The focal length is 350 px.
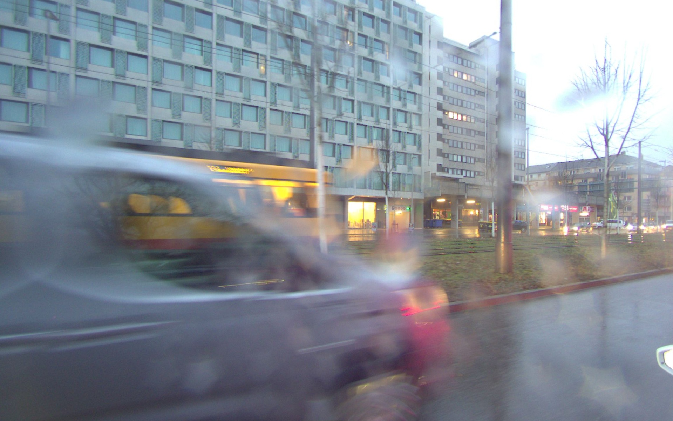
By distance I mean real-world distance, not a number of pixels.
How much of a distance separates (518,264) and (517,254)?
2.48 m

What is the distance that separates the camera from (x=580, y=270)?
27.2 feet

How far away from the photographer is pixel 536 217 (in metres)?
64.9

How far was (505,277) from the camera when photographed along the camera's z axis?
754 cm

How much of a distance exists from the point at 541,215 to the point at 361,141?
5468 centimetres

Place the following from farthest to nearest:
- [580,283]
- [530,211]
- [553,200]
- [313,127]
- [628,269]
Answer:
[553,200] > [530,211] > [628,269] > [580,283] > [313,127]

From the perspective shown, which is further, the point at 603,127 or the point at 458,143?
the point at 458,143

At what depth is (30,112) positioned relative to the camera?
28.3 m

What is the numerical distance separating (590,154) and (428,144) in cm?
5381

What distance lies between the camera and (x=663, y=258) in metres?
11.2

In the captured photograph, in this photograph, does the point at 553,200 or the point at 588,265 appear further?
the point at 553,200

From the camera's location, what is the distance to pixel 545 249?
13.8m

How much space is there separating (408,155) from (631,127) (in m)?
38.5

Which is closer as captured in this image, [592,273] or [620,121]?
[592,273]

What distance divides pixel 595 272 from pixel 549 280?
2046 millimetres

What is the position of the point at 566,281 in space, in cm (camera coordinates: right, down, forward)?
(480, 139, 730)

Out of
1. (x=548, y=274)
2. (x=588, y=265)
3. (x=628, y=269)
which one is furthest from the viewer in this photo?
(x=588, y=265)

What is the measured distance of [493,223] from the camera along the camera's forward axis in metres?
8.40

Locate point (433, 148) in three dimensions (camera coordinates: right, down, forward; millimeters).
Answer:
(17440, -11515, 63935)

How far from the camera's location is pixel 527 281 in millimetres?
7197

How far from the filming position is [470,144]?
7357 centimetres

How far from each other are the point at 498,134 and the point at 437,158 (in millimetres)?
58673

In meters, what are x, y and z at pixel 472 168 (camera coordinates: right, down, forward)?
(28.41, -9.04, 73.54)
